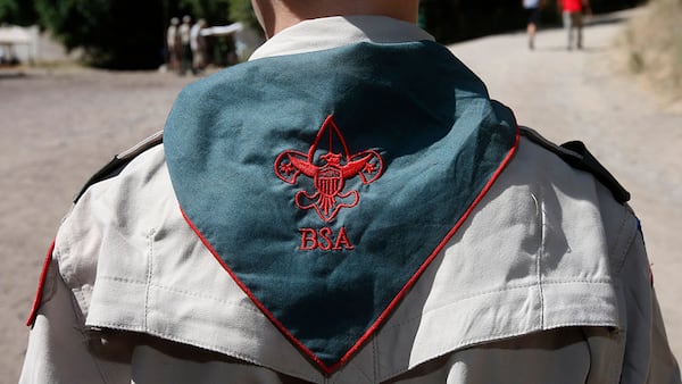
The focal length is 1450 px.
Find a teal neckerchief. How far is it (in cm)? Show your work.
Location: (334, 178)
Opposite edges: (205, 243), (498, 103)
Size in the image = sqrt((498 - 205)^2 + (243 - 103)^2) = 325 px
True size: about 25.1 cm
Distance = focal length * true size / size in the image = 1450 * 25.1 / 325 = 112.0 cm
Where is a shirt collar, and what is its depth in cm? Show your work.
Location: (338, 34)
Opposite edges: (251, 55), (429, 34)
Size in the image = sqrt((429 - 251)^2 + (55 - 34)^2) = 179 px
True size: about 14.1 cm
Distance = focal length * true size / size in the image = 1450 * 14.1 / 179 = 114.2 cm
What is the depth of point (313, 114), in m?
1.121
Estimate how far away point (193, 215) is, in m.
1.107
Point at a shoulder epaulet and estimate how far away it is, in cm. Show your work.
Location: (580, 161)
Opposite edges: (522, 126), (629, 193)
Size in the image = sqrt((629 - 522)^2 + (193 - 126)^2) = 126 px
True size: about 9.9 cm
Distance = focal length * true size / size in the image = 1450 * 9.9 / 126 = 113.9 cm
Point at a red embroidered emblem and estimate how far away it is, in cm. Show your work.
Location: (329, 172)
Opposite edges: (277, 176), (382, 165)
Size in the image = sqrt((382 - 277)^2 + (176 - 165)^2) = 106 px
True size: about 8.2 cm
Distance = focal length * true size / size in the image = 1450 * 8.2 / 106 = 112.2 cm
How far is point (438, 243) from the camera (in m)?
1.103
